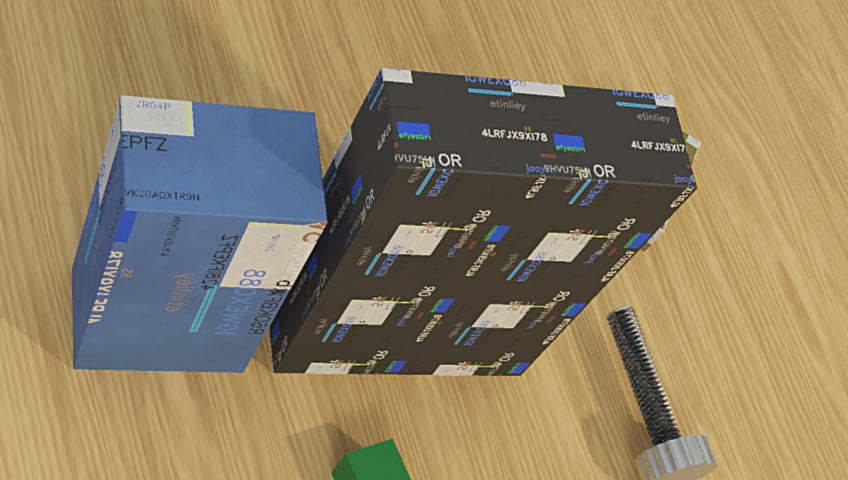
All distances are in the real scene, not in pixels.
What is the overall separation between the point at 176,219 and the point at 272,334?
0.634ft

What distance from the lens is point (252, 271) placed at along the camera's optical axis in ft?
2.41

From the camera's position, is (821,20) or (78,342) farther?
(821,20)

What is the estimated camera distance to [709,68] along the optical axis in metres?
1.11

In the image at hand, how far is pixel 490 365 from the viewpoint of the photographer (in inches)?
34.91

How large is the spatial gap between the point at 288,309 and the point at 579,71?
34.8 cm

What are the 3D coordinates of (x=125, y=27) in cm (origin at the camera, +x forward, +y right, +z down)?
(94.1, -19.8, -14.1)

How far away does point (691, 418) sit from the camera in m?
0.94

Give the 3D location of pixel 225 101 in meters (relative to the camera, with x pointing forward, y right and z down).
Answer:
(0.939, -0.131, -0.092)

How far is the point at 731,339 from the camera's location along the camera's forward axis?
984mm

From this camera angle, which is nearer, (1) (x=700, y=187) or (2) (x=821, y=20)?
(1) (x=700, y=187)

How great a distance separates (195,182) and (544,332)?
0.862ft

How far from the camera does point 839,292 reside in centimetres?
104.0

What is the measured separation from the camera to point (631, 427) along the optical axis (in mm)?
919

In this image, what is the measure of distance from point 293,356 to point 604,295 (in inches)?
9.49

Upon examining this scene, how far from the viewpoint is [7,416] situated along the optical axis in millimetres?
783

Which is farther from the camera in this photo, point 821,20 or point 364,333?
point 821,20
